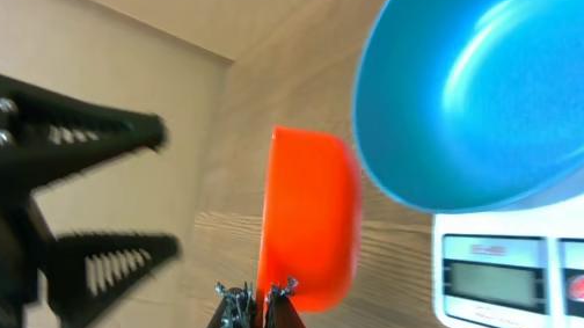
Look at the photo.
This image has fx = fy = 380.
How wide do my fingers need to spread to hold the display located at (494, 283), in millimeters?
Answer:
Looks like 20 millimeters.
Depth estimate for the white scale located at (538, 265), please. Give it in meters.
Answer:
Depth: 0.207 meters.
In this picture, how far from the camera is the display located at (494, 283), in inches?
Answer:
It's about 9.0 inches away.
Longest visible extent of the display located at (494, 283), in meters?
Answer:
It measures roughly 0.050 meters.
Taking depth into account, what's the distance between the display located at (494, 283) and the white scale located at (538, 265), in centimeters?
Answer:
It comes to 2.9 centimeters.
